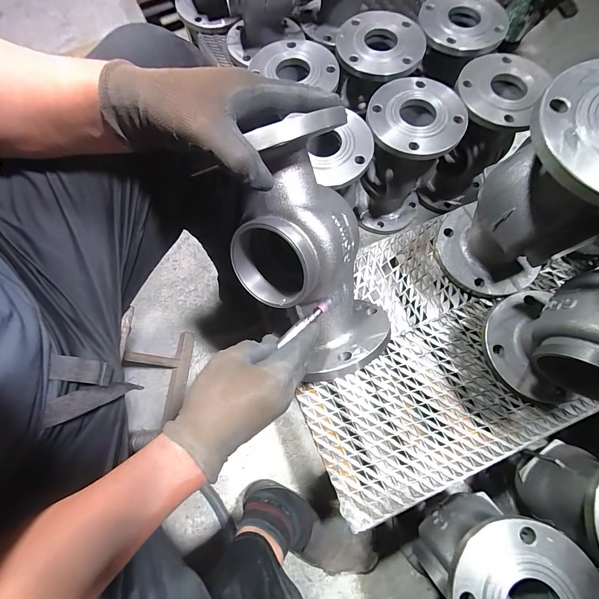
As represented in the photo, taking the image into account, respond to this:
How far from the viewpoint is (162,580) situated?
280 millimetres

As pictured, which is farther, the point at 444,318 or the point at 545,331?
the point at 444,318

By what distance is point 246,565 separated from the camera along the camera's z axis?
389 millimetres

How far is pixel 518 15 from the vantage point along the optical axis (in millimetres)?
765

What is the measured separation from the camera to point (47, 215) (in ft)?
1.116

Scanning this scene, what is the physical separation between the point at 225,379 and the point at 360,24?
2.499ft

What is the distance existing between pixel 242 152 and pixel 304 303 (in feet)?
0.614

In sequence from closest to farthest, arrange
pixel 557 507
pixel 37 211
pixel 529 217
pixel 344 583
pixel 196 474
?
pixel 196 474 < pixel 37 211 < pixel 529 217 < pixel 557 507 < pixel 344 583

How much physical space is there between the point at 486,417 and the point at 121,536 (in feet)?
1.622

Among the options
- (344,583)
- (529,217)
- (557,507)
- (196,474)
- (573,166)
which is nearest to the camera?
(196,474)

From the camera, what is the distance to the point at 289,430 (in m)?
0.668

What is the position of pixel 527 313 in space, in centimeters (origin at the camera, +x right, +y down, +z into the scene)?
(37.1, 2.3, 50.8)

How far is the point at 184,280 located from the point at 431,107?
64.5 centimetres

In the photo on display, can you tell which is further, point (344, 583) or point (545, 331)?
point (344, 583)

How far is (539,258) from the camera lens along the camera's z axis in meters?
0.417

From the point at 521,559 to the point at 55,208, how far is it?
65.7 centimetres

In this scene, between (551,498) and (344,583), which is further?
(344,583)

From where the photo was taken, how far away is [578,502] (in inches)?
17.32

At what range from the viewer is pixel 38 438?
298 mm

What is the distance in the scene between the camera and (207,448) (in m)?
0.255

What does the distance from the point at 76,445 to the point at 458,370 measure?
53.3 centimetres

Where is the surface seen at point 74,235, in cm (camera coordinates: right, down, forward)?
(-25.3, -7.2, 35.1)

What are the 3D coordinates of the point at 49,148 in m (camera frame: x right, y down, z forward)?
(-0.235, -0.142, 0.293)
